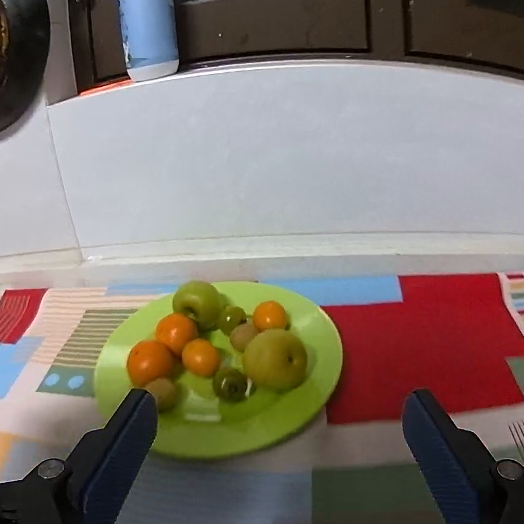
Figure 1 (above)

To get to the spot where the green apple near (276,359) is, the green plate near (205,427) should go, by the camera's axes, 5.2 cm right, 5.1 cm up and 1.2 cm forward.
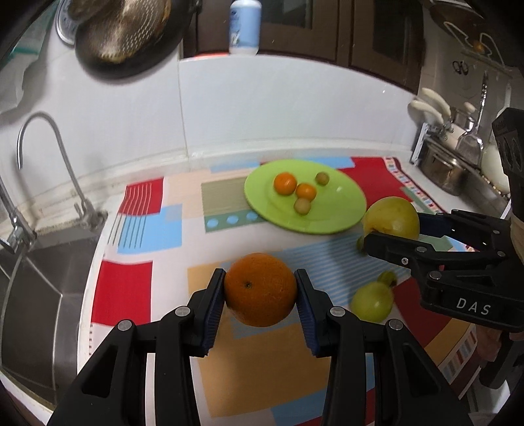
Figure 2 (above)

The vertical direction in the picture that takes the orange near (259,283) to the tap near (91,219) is up.
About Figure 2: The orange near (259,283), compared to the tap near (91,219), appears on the right side in the image.
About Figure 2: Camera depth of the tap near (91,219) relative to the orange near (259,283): farther.
